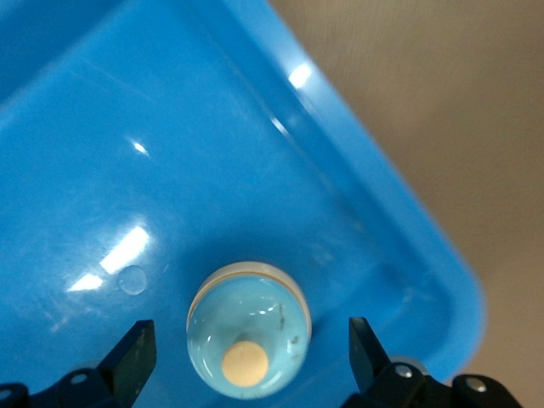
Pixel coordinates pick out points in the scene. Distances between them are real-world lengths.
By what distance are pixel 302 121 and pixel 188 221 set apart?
78mm

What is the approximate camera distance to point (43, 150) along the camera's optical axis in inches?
6.60

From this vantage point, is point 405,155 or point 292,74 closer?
point 292,74

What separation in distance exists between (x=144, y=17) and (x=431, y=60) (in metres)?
0.15

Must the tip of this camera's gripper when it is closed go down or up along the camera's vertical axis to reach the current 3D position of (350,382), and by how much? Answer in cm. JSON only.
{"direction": "down", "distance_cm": 3.5}

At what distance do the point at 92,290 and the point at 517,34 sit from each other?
26.3 centimetres

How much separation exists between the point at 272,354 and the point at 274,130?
0.11m

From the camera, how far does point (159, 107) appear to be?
6.59 inches

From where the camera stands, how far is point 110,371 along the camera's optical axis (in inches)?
4.43

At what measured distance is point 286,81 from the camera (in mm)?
141

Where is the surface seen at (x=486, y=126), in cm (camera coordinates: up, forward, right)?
(4.3, 17.5, 11.4)

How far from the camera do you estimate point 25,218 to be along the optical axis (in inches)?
6.73

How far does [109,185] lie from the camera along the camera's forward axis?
17.1 cm

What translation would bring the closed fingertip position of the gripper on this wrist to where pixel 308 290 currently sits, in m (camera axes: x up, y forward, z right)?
(0.013, 0.018, 0.030)

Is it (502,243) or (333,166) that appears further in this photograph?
(502,243)

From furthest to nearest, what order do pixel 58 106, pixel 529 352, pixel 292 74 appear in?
1. pixel 529 352
2. pixel 58 106
3. pixel 292 74

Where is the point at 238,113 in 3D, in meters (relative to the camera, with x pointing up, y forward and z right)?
(0.047, 0.169, -0.018)

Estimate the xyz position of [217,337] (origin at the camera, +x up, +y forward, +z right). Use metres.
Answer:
(-0.060, 0.148, -0.026)

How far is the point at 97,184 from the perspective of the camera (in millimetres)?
171

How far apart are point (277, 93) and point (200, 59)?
0.05 meters

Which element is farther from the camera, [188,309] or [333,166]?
[188,309]

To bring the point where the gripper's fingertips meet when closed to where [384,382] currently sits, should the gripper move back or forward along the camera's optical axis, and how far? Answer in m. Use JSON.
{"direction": "back", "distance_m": 0.064}

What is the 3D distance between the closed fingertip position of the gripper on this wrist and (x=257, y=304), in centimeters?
1.9

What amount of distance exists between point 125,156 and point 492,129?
7.69 inches

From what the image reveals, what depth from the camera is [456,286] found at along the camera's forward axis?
0.499 feet

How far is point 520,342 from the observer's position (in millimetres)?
189

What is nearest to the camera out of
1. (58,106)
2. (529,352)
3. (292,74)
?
(292,74)
